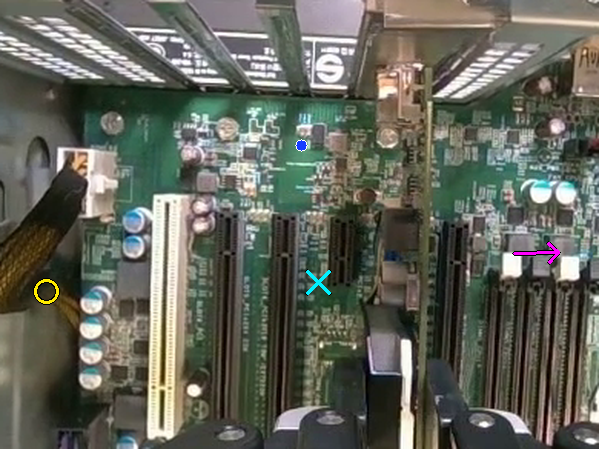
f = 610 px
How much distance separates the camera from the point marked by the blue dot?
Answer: 8.7 in
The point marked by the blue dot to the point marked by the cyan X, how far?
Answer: 2.0 in
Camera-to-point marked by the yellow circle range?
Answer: 8.1 in
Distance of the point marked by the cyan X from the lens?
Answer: 8.8 in
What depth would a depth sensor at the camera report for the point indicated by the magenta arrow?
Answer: 8.4 in
